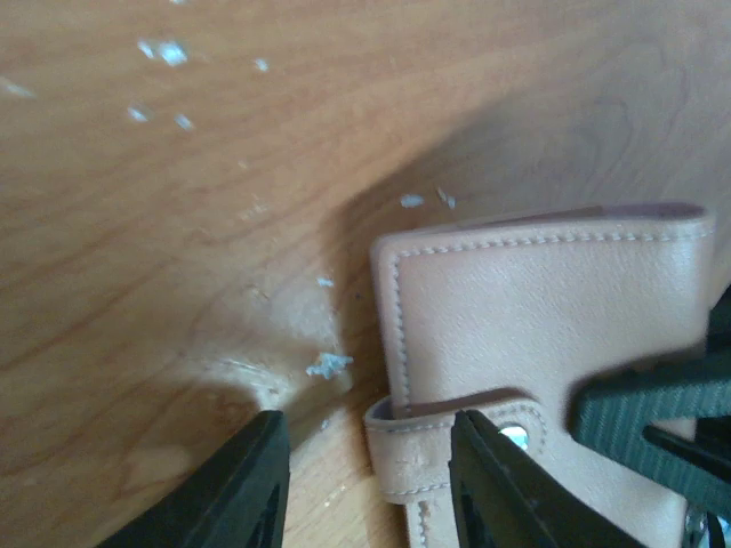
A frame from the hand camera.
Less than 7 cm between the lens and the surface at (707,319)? no
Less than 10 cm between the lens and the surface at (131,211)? yes
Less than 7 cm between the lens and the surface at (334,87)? no
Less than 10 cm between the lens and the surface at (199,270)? yes
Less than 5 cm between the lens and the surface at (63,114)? no
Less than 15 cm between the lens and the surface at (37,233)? yes
